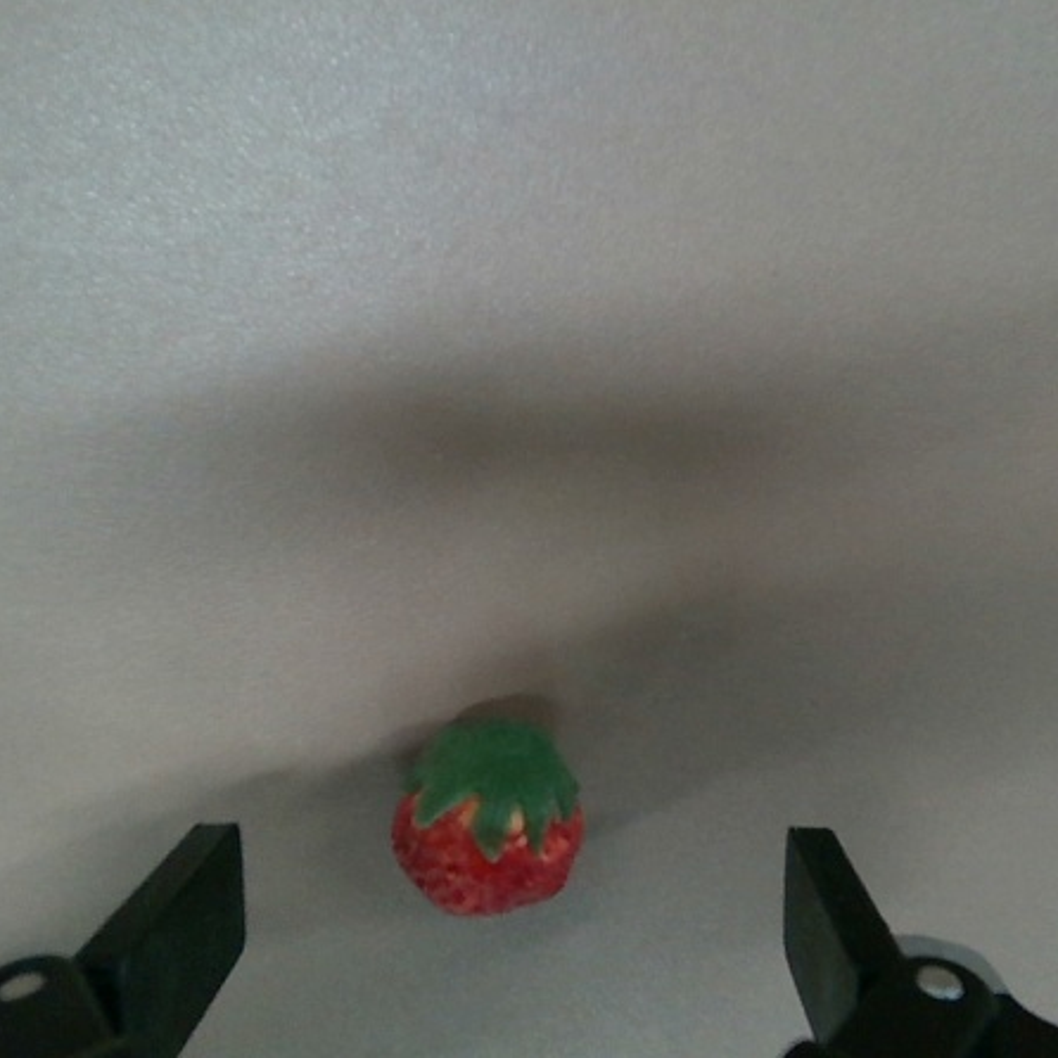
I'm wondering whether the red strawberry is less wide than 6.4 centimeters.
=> yes
